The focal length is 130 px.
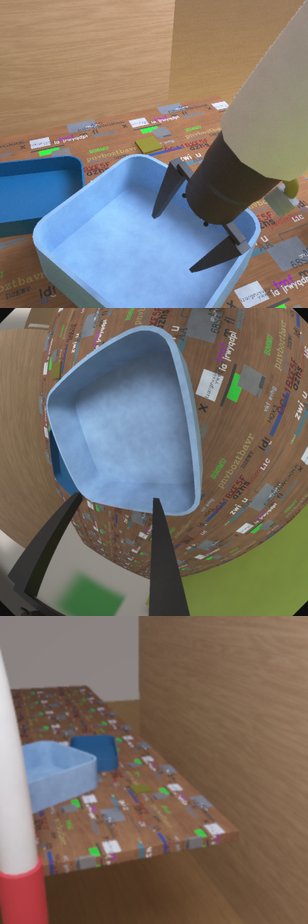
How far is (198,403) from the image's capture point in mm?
181

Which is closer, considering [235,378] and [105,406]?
[235,378]

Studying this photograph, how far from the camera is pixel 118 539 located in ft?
1.86

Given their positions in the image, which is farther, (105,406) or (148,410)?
(105,406)

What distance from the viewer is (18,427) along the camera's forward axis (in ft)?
1.49

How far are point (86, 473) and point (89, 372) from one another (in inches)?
9.35

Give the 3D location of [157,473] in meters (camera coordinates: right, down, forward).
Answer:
(0.008, 0.025, 0.270)

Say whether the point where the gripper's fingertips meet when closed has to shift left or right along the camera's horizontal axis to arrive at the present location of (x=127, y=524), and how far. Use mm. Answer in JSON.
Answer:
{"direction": "left", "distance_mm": 62}

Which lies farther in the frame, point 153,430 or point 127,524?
point 127,524

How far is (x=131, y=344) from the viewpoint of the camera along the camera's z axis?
0.387ft

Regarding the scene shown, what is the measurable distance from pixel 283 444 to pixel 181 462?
0.20 metres

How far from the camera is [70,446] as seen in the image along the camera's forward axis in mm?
260

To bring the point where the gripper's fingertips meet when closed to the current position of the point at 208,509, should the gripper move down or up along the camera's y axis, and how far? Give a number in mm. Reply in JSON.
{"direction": "down", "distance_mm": 76}

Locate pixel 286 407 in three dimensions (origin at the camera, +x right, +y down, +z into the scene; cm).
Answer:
(22.0, -9.1, 11.8)

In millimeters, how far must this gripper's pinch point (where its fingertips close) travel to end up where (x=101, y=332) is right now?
322

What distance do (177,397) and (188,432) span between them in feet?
0.20

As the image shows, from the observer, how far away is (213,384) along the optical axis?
0.516 ft

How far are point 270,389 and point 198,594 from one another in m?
0.80

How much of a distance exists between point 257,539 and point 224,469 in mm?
307

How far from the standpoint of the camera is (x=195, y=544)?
1.181 ft

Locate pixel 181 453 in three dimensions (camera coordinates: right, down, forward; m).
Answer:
(0.050, -0.016, 0.228)

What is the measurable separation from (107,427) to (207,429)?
201 millimetres

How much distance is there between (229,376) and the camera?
141 mm

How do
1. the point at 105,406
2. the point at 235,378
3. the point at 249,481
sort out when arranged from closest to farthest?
1. the point at 235,378
2. the point at 249,481
3. the point at 105,406

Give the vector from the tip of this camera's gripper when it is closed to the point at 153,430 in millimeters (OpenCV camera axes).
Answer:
(37, -92, 112)

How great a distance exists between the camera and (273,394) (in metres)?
0.12

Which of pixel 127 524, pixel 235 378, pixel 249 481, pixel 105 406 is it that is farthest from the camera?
pixel 127 524
